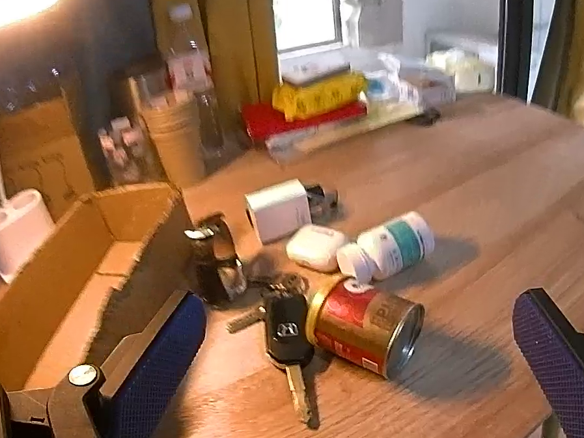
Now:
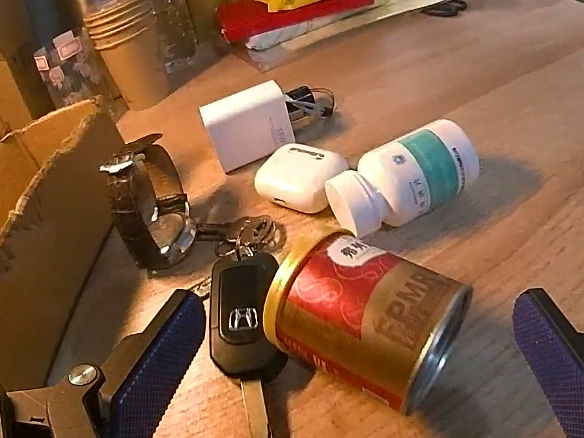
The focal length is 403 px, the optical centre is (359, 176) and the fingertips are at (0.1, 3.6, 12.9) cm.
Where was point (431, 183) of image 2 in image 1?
[403, 253]
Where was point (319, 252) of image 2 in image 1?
[339, 285]
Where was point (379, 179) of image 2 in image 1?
[370, 249]
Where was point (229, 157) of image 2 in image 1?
[266, 233]
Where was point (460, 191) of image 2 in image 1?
[421, 258]
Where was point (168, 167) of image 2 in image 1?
[226, 237]
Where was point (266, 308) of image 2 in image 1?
[309, 318]
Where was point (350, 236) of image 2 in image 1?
[355, 279]
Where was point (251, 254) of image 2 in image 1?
[288, 295]
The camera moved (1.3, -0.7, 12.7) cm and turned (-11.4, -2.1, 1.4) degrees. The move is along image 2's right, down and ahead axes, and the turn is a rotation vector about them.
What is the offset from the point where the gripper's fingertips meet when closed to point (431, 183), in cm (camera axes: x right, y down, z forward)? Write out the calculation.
Match in image 1: (403, 253)
Lens distortion: too large to triangulate
Estimated depth ≈ 19.8 cm
Right of the camera = (x - centre x) * depth / focal length = (431 - 359) * 19.8 / 403 = 3.5 cm
Down from the camera = (y - centre y) * depth / focal length = (183 - 176) * 19.8 / 403 = 0.3 cm
From the fingertips = (right, down, depth) - fingertips = (3.5, 0.3, 19.8) - (0.1, 3.6, 12.9) = (3.4, -3.3, 6.9) cm
If I closed now, would that point be between the fingertips? no
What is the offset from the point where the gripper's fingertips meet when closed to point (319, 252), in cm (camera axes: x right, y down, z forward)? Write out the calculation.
Match in image 1: (339, 285)
Lens distortion: too large to triangulate
Estimated depth ≈ 14.3 cm
Right of the camera = (x - centre x) * depth / focal length = (319 - 359) * 14.3 / 403 = -1.4 cm
Down from the camera = (y - centre y) * depth / focal length = (252 - 176) * 14.3 / 403 = 2.7 cm
From the fingertips = (right, down, depth) - fingertips = (-1.4, 2.7, 14.3) - (0.1, 3.6, 12.9) = (-1.5, -0.9, 1.4) cm
If I closed now, would that point be between the fingertips? no
